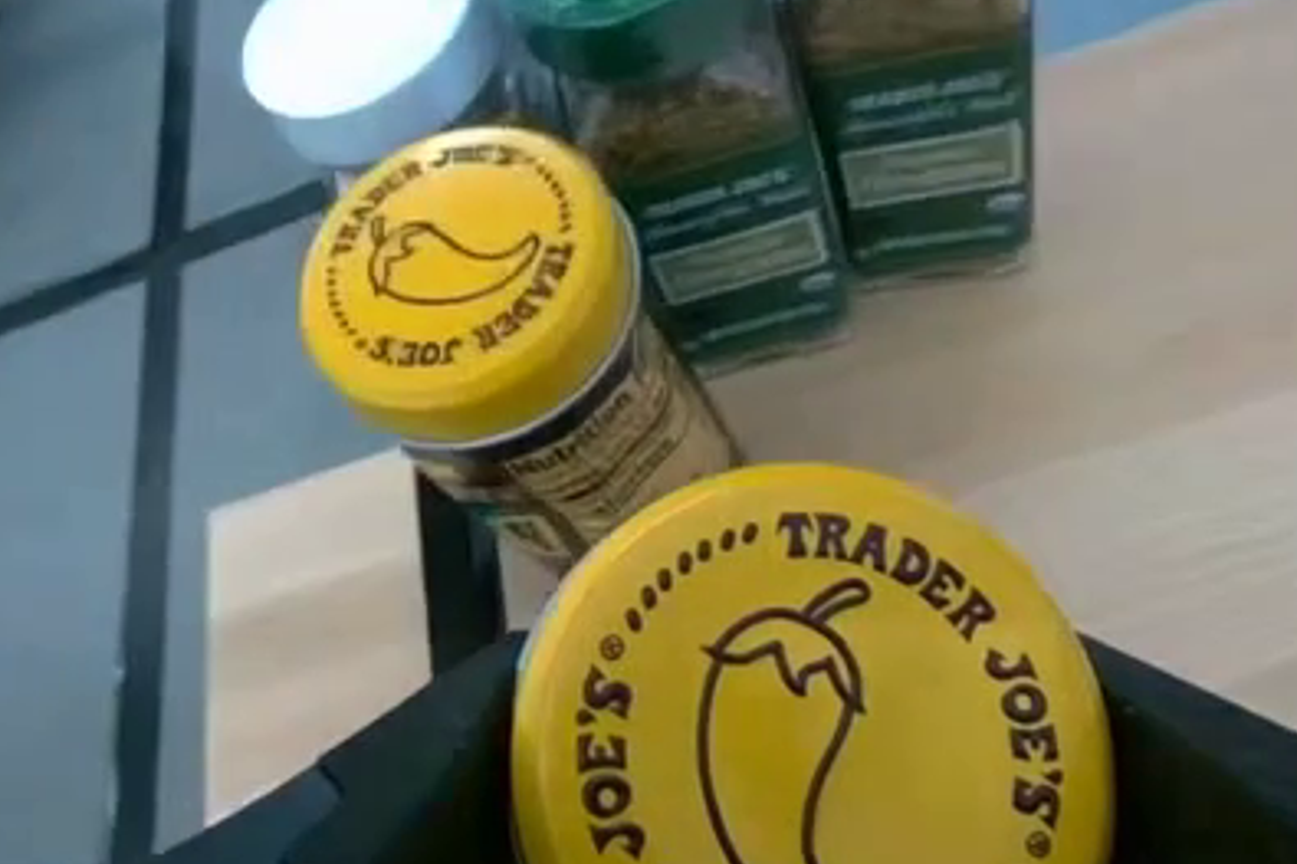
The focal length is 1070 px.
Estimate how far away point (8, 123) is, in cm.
204.3
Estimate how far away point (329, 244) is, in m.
0.158
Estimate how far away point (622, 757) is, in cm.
8.0
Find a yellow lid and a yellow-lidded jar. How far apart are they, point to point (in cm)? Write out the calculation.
Yellow lid: pixel (812, 744), depth: about 8.2 cm
Yellow-lidded jar: pixel (484, 340), depth: about 14.6 cm
Offset across the image: about 5.5 cm
Depth offset = 14.6 - 8.2 = 6.4 cm
Total distance = sqrt(offset across the image^2 + depth offset^2) = sqrt(5.5^2 + 6.4^2) = 8.4 cm
